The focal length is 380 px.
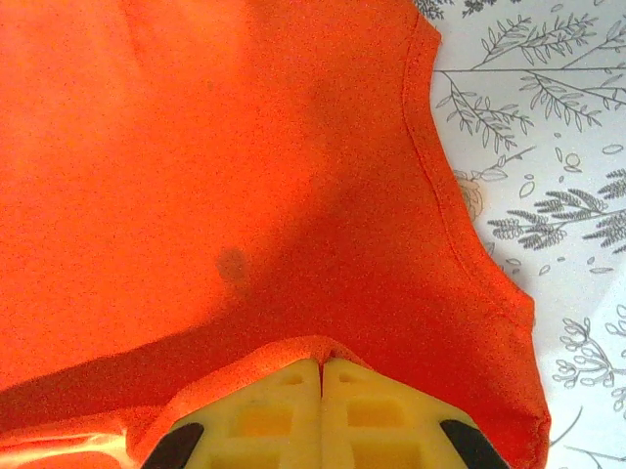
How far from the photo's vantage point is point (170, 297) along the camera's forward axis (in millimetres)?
242

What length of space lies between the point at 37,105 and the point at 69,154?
0.142 ft

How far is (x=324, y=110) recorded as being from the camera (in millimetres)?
207

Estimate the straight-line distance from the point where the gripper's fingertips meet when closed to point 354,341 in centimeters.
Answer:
11.4

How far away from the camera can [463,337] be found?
0.629ft

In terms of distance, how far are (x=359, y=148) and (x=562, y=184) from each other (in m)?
0.100

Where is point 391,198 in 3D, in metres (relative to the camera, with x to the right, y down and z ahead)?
(0.040, -0.019, 0.200)

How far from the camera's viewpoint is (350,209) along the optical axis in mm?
208

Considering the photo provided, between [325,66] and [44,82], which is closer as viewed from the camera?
[325,66]

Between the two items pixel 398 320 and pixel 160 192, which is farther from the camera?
pixel 160 192

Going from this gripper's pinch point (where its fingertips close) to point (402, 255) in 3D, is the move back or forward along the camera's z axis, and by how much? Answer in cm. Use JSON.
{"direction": "forward", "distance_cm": 10.8}

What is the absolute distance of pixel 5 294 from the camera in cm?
26.7

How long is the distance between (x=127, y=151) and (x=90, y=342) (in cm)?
13.0

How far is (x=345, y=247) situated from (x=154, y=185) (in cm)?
13.6

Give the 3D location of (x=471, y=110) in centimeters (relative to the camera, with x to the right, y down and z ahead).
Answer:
(7.8, -6.2, 19.0)

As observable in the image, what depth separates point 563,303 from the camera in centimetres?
18.4

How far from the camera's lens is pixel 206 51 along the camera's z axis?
0.222 m

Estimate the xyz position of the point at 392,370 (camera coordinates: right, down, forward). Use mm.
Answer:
(40, 71, 198)

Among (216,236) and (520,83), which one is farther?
(216,236)

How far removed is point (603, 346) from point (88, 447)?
0.294 meters

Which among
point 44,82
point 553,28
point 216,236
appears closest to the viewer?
point 553,28

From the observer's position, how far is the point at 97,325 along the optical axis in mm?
252

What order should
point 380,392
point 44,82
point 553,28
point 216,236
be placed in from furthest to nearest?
point 44,82 > point 216,236 > point 553,28 > point 380,392

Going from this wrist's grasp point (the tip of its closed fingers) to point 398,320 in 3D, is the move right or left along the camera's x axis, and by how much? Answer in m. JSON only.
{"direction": "right", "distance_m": 0.042}

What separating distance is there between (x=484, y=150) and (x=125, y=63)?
22.3 centimetres

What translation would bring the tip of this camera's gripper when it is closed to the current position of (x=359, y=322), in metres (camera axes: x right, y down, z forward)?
(0.022, 0.012, 0.112)

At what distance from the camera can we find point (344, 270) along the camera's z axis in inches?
8.25
